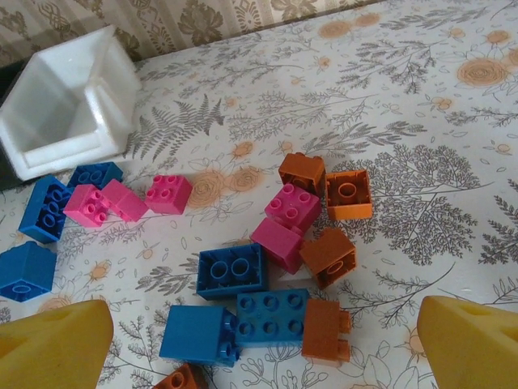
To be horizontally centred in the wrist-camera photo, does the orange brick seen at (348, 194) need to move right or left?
Left.
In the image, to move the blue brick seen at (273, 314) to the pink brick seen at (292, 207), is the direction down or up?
Up.
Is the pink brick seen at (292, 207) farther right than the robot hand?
Yes.
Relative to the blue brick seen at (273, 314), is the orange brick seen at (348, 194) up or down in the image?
Up.
